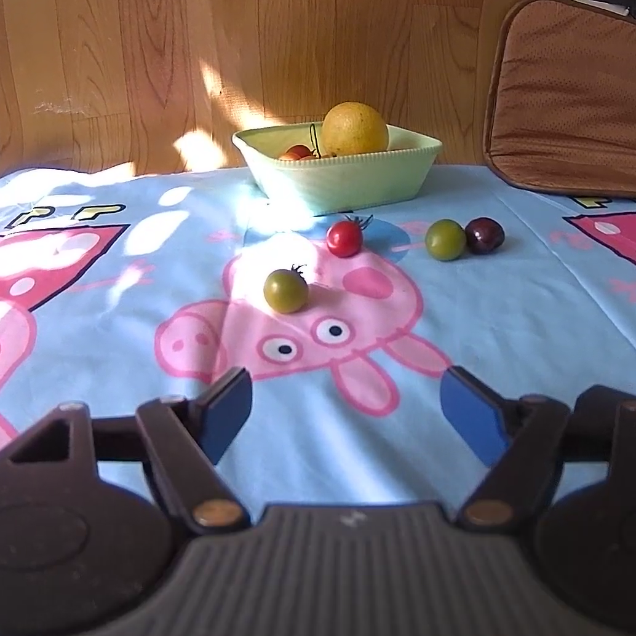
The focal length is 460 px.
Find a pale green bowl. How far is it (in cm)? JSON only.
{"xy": [323, 186], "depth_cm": 37.6}
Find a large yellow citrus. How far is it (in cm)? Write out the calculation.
Position in the image: (353, 128)
Edge pixels: (320, 131), (385, 124)
Span in pixels = √((385 - 320)² + (131 - 124)²) = 65 px
Physical span ≈ 6.3 cm
Distance from the camera = focal length · physical span / span in pixels = 460 · 6.3 / 65 = 44.6 cm
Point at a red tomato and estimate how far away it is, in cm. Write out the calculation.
Position in the image: (343, 239)
Edge pixels: (342, 257), (347, 219)
Span in pixels = √((347 - 342)² + (257 - 219)²) = 38 px
Physical span ≈ 2.7 cm
Distance from the camera = focal length · physical span / span in pixels = 460 · 2.7 / 38 = 32.7 cm
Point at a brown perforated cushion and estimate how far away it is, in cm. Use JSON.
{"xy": [593, 95], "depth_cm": 53.2}
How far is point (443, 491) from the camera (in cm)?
16.8
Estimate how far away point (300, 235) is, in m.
0.353
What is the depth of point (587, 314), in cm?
26.6
